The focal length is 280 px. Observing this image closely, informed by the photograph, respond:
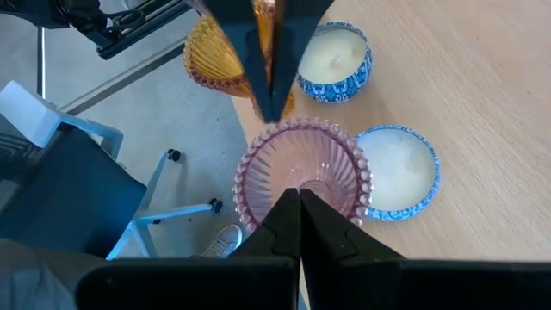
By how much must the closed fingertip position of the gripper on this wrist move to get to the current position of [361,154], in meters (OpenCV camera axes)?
(0.031, -0.019, 0.025)

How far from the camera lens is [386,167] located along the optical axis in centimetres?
19.0

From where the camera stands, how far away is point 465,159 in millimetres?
193

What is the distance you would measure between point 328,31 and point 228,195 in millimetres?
1183

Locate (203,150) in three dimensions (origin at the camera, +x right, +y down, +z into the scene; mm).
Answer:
(-373, -23, 1475)

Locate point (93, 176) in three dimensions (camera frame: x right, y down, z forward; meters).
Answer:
(-0.620, 0.077, 0.952)

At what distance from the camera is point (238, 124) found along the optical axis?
1.453 metres

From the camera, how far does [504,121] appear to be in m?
0.192

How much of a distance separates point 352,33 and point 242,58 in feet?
0.428

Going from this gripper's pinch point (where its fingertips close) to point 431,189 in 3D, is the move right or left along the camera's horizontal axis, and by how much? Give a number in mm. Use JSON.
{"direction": "right", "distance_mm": 86}

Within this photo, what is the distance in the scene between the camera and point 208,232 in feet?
4.313

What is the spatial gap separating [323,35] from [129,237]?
134.2 cm

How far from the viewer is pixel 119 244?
1.082m

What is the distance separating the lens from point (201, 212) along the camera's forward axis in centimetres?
136.0

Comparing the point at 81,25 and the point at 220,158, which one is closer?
the point at 81,25

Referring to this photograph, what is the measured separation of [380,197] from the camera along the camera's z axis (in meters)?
0.182

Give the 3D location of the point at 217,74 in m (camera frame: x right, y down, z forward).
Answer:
(-0.039, -0.055, 0.194)

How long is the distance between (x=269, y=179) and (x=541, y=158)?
17.7 cm

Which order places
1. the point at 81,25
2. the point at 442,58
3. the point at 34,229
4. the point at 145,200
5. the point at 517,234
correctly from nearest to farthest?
1. the point at 517,234
2. the point at 442,58
3. the point at 81,25
4. the point at 34,229
5. the point at 145,200

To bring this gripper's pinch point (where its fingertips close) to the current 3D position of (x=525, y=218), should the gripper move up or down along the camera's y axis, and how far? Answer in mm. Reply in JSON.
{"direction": "down", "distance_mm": 21}

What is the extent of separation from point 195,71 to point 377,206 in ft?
0.494

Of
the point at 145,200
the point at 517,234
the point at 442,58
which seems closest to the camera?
the point at 517,234

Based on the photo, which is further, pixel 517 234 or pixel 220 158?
pixel 220 158

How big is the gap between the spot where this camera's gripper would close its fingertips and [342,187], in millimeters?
37

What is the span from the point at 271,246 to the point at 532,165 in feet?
0.671

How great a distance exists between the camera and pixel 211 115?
152.7 centimetres

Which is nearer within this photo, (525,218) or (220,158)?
(525,218)
